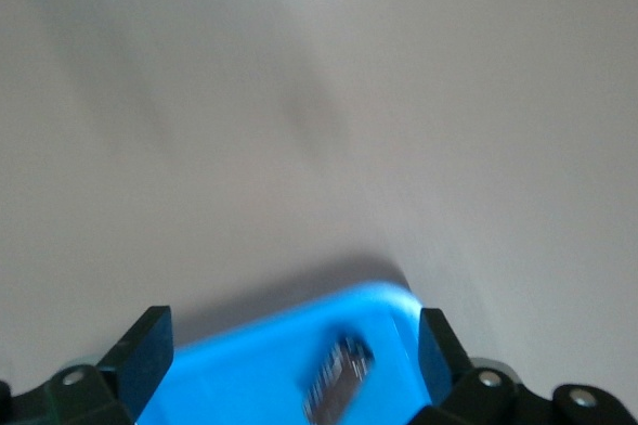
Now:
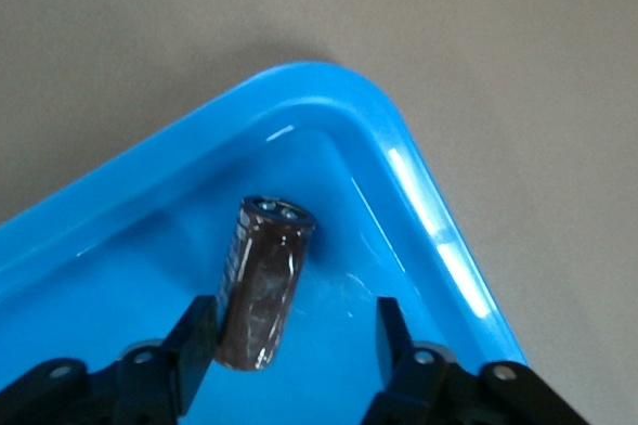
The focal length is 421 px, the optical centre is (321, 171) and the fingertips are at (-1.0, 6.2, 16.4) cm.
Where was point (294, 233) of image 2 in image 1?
[362, 359]
